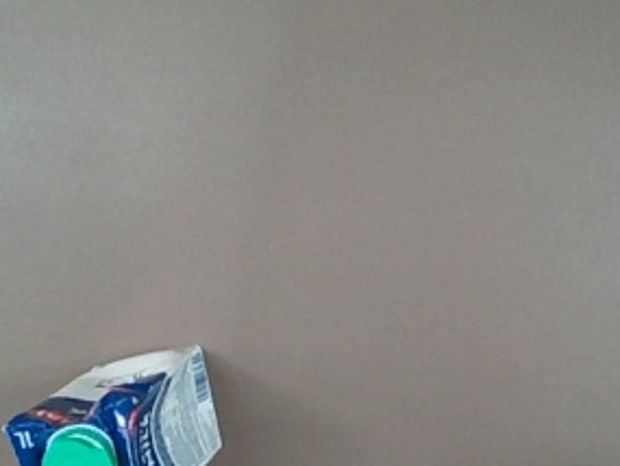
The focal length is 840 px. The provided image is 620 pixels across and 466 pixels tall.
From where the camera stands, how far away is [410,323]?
0.551 meters

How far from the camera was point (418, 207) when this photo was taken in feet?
1.810

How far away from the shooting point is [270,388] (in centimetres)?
55.1

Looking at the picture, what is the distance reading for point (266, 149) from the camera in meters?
0.554

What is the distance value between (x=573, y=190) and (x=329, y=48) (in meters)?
0.181

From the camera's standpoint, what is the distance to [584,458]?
547 millimetres

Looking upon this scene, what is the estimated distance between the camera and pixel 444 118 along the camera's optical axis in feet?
1.813

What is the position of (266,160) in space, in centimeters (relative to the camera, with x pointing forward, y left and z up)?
(55.3, 2.8, 4.5)

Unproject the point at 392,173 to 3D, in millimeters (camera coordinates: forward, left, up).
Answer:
(552, -53, 37)

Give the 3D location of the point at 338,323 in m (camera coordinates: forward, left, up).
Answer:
(0.551, -0.019, -0.060)

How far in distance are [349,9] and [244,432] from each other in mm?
280

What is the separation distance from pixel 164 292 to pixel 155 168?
8.0 centimetres

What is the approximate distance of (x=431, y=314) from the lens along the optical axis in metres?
0.550

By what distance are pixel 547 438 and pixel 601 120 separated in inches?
8.26

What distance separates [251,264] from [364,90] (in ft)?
0.435

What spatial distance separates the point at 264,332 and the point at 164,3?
218 millimetres

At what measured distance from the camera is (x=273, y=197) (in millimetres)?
553

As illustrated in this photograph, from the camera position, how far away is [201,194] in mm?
554
